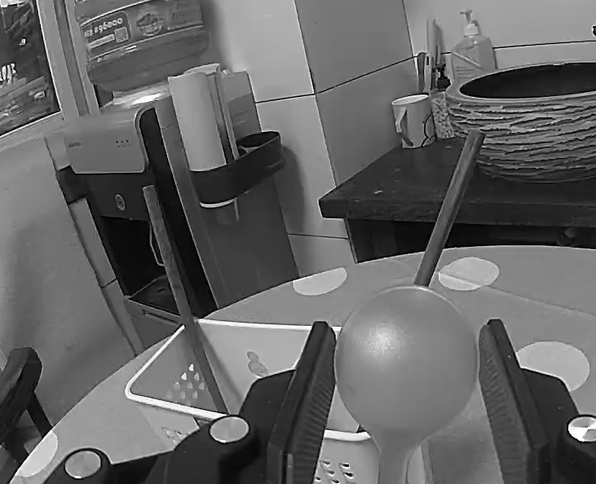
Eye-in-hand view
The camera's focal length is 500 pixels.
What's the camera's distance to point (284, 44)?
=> Approximately 34.8 inches
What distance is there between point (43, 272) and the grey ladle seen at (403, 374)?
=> Approximately 41.8 inches
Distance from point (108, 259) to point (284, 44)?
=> Approximately 24.5 inches
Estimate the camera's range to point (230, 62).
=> Approximately 38.9 inches
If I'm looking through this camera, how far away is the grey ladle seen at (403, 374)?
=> Approximately 4.4 inches
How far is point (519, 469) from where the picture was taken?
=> Approximately 2.8 inches
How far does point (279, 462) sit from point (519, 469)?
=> Approximately 1.6 inches
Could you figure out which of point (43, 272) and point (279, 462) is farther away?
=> Point (43, 272)
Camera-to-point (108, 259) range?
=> Approximately 43.7 inches
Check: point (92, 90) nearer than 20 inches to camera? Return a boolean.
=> False
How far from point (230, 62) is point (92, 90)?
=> Approximately 14.4 inches
